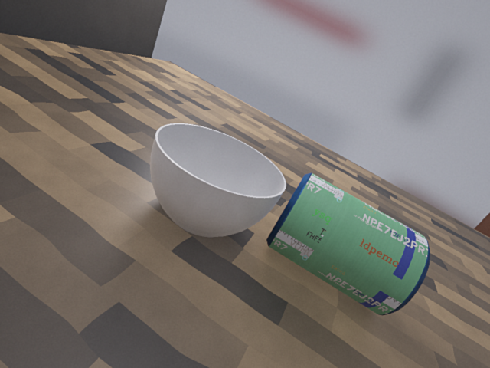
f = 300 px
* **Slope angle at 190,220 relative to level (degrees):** 63°
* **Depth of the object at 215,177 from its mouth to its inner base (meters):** 0.05m
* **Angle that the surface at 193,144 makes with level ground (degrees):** 80°
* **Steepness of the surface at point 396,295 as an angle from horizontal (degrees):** 88°
